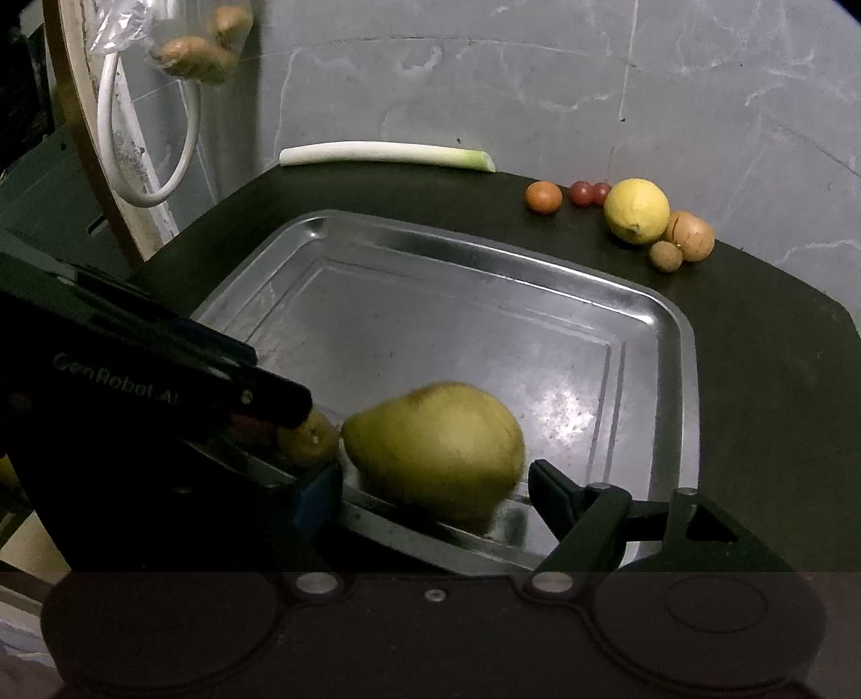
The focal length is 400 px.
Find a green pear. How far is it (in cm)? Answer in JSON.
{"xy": [440, 450], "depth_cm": 11.8}
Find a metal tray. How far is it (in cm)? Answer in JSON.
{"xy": [366, 309], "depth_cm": 24.2}
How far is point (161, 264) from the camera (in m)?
0.29
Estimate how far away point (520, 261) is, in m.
0.25
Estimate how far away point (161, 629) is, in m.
0.04
